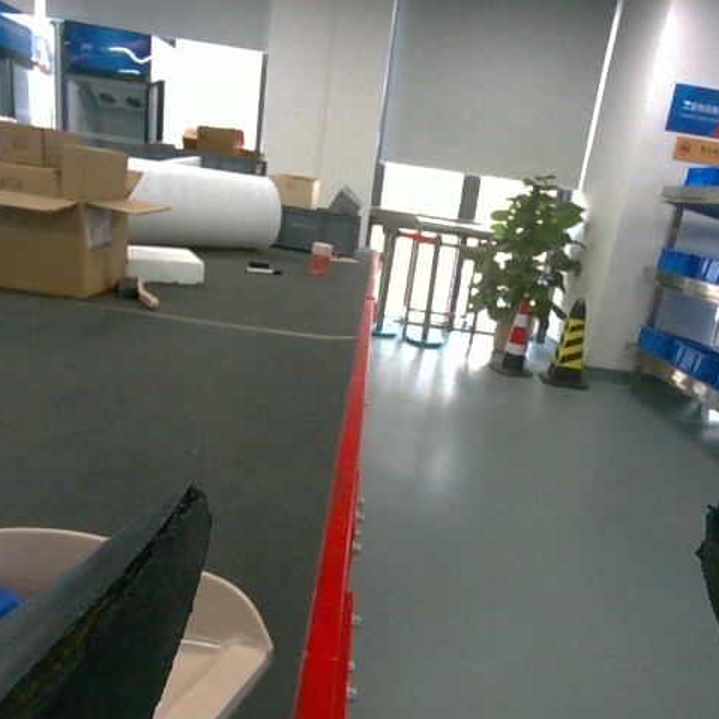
Estimate how far the red edge strip near (323, 682) sits to the left or right of the gripper tips. I need it in cm. Answer in JSON. Count right as positive. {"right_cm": -5.4}
Give the up/down error between the gripper's forward axis and the red edge strip near (323, 682), measured in the wrist camera view. I need it in cm. Answer in JSON. Positive means down. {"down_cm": 24.8}
Along the viewing direction, how far away is the red edge strip near (323, 682)? I need it in cm. Answer in JSON. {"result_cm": 33.5}
